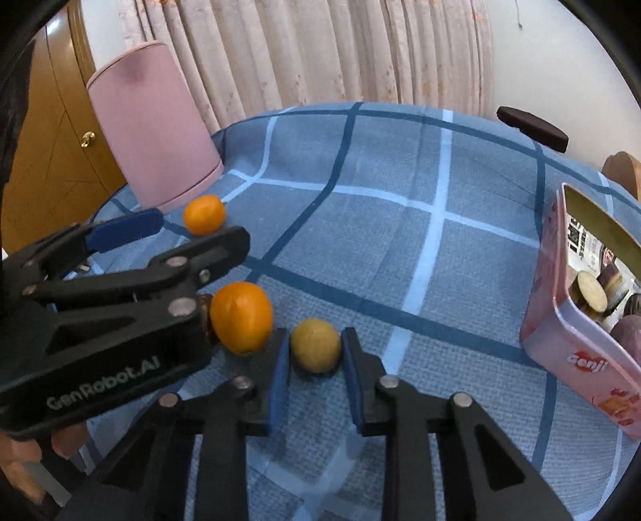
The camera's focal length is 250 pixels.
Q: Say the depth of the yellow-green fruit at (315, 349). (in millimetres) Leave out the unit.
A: 106
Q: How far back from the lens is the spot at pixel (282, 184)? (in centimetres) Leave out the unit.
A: 25.0
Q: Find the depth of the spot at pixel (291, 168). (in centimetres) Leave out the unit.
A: 25.8
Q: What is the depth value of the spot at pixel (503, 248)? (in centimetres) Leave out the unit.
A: 14.6
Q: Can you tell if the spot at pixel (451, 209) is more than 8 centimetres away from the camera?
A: Yes
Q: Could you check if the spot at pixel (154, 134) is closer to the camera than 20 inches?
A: Yes
